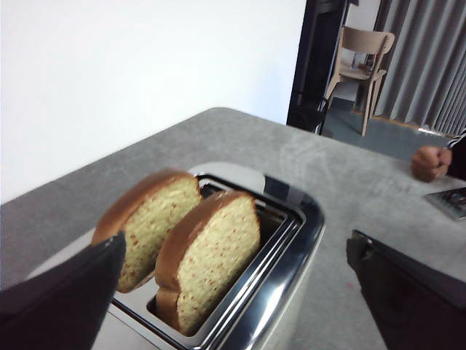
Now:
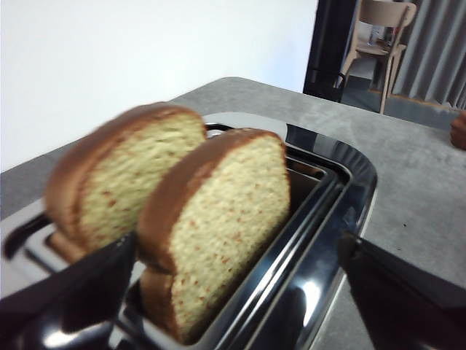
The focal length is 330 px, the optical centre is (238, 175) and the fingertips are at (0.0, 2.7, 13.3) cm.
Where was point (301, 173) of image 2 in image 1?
[269, 215]
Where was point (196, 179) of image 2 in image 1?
[194, 232]
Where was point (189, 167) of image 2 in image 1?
[189, 223]
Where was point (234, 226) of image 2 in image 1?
[218, 259]
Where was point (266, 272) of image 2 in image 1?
[239, 290]
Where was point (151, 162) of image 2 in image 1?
[161, 213]
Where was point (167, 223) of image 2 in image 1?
[176, 261]
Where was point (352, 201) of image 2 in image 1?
[303, 239]
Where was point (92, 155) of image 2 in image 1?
[125, 213]
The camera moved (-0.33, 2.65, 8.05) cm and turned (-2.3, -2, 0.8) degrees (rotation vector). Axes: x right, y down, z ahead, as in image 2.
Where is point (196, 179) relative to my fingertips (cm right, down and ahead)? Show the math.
Match in image 1: (194, 232)
Lens distortion: small
With the camera's turn undone = (194, 232) rotated by (2.3, 2, -0.8) degrees = (207, 219)
Shift in y = 219 - 179 = 40 px
Pixels from centre = 219 - 175 = 44 px
Depth = (focal length * move down - pixels from centre * move ahead) / shift = (330 * 2.65 - 44 * 8.05) / 40 = (874.5 - 354.2) / 40 = 520.3 / 40 = 13.0 cm
Right of the camera = (x - centre x) * depth / focal length = (196 - 238) * 13.0 / 330 = -1.7 cm
Down from the camera = (y - centre y) * depth / focal length = (179 - 175) * 13.0 / 330 = 0.2 cm
Offset = (right, down, depth) - fingertips = (-1.7, 0.2, 13.0) - (0.0, 2.7, 13.3) = (-1.7, -2.5, -0.3) cm
Is that point where the fingertips would close? no
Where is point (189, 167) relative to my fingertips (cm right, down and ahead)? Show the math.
Match in image 1: (189, 223)
Lens distortion: small
With the camera's turn undone = (189, 223) rotated by (2.3, 2, -0.8) degrees = (202, 210)
Shift in y = 210 - 167 = 43 px
Pixels from centre = 210 - 175 = 35 px
Depth = (focal length * move down - pixels from centre * move ahead) / shift = (330 * 2.65 - 35 * 8.05) / 43 = (874.5 - 281.75) / 43 = 592.75 / 43 = 13.8 cm
Right of the camera = (x - centre x) * depth / focal length = (189 - 238) * 13.8 / 330 = -2.0 cm
Down from the camera = (y - centre y) * depth / focal length = (167 - 175) * 13.8 / 330 = -0.3 cm
Offset = (right, down, depth) - fingertips = (-2.0, -0.3, 13.8) - (0.0, 2.7, 13.3) = (-2.0, -3.0, 0.5) cm
Is that point where the fingertips would close? no
